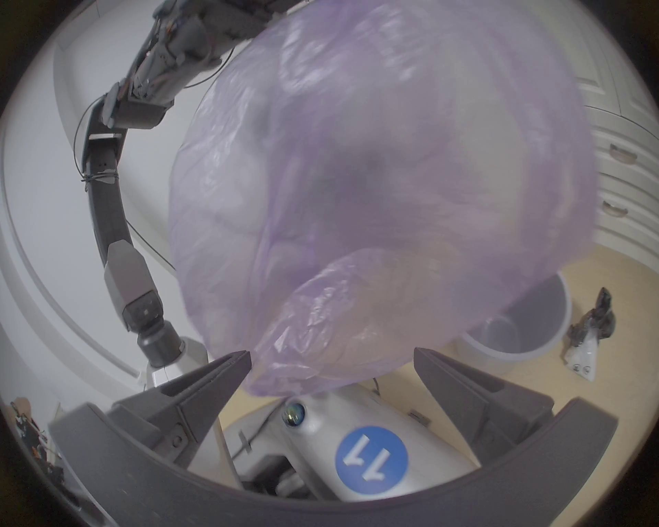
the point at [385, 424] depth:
0.19 m
